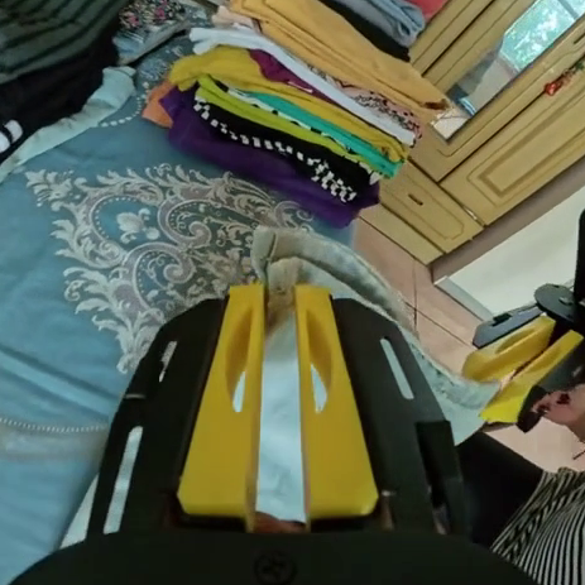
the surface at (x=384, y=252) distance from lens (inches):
70.3
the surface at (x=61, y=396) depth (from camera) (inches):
12.0
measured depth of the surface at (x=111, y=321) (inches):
14.5
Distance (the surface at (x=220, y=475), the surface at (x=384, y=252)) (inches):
71.1
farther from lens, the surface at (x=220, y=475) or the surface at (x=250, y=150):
surface at (x=250, y=150)
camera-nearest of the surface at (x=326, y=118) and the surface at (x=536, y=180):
surface at (x=326, y=118)
